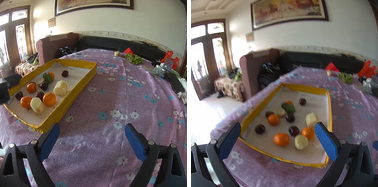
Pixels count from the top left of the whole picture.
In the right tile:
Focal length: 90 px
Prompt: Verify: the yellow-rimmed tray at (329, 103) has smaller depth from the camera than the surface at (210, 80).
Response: Yes

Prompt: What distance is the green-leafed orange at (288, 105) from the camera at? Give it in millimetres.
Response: 292 millimetres

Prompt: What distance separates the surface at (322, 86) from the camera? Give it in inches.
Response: 18.5 inches

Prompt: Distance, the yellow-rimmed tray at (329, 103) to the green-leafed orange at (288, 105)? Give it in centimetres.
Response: 14.8 centimetres

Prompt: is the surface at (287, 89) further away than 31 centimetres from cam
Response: Yes

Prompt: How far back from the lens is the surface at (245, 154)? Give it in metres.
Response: 0.160 metres

